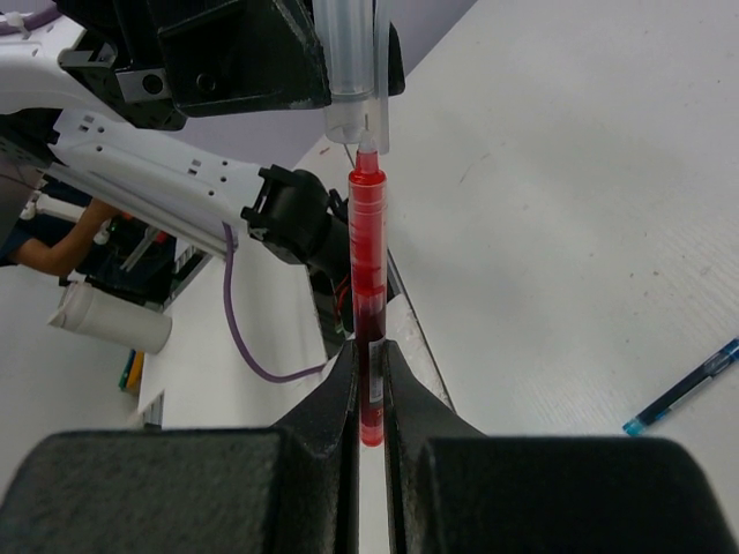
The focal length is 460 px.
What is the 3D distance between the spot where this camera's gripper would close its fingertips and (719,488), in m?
0.24

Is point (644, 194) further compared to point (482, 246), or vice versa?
point (482, 246)

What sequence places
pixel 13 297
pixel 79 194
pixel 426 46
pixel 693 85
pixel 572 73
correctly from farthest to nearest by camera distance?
pixel 13 297 → pixel 79 194 → pixel 426 46 → pixel 572 73 → pixel 693 85

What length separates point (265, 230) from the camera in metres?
0.46

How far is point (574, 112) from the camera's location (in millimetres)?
426

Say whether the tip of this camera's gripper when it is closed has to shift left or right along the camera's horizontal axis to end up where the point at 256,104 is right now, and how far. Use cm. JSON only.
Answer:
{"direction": "left", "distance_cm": 2.7}

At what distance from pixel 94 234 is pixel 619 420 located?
158.2 centimetres

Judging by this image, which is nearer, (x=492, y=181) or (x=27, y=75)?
(x=27, y=75)

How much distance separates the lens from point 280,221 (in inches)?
17.88

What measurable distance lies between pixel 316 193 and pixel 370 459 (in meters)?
0.27

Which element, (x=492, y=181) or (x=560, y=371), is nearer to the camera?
(x=560, y=371)

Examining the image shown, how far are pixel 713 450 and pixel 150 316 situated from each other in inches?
34.91

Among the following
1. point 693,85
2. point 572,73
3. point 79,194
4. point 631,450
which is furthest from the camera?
point 79,194

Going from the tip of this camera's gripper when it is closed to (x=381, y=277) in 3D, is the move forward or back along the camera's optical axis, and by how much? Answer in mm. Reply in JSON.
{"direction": "back", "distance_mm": 25}

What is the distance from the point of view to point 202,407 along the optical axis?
0.68 m

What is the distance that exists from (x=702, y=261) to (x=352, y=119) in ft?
1.00

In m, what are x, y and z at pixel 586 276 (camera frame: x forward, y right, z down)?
(0.353, 0.162, -0.006)

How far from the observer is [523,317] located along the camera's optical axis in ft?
1.24

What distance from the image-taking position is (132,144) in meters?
0.43

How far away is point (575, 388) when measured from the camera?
0.33 m

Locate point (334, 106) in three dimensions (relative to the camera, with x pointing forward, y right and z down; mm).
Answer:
(93, -9, -36)

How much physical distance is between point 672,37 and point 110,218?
61.08 inches

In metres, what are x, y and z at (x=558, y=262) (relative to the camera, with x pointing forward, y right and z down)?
(0.375, 0.149, -0.018)

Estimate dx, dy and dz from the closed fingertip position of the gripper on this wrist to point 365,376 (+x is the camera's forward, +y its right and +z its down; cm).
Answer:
(-1.3, -0.3, 1.0)

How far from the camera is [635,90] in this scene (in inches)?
15.32

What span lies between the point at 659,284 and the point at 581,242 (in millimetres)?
71

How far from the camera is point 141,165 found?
43.4 centimetres
